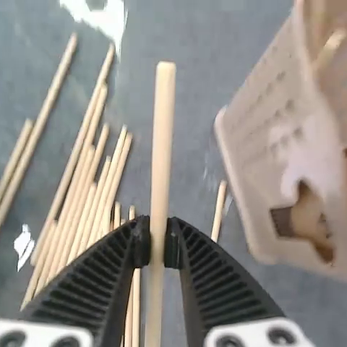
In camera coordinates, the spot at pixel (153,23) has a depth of 12.3 inches.
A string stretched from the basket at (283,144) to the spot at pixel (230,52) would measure 6.3 inches.
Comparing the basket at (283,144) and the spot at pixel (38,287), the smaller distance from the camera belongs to the basket at (283,144).
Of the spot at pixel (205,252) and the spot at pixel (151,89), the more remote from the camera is the spot at pixel (151,89).
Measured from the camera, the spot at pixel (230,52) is 12.4 inches away.
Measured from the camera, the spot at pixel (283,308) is 11.3 inches away.
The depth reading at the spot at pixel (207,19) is 12.5 inches.
